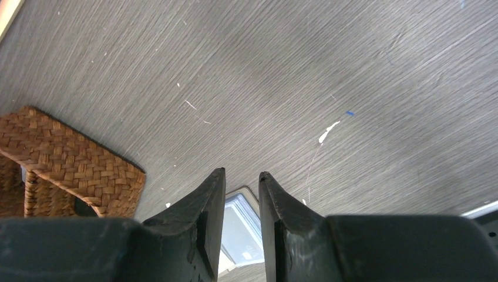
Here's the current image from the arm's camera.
1. In image terms, is the brown wicker divided basket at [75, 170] left of the end effector? Yes or no?
yes
2. how far is the brown wicker divided basket in front of gripper along the direction its pointing
A rough figure will do.
The brown wicker divided basket: 80 mm.
